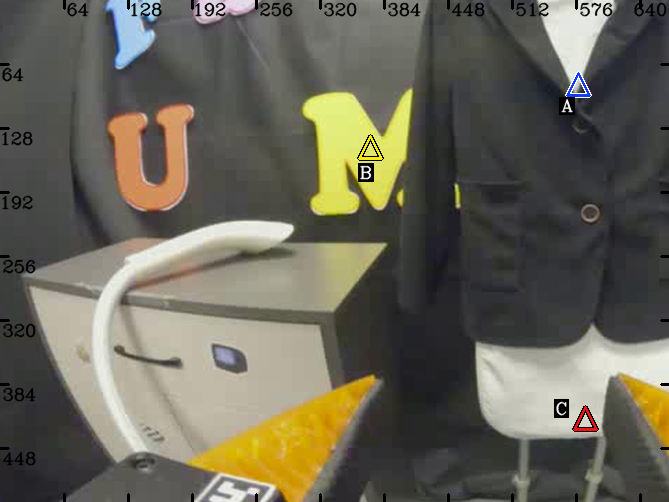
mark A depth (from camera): 18.6 inches
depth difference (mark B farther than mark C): 18.9 inches
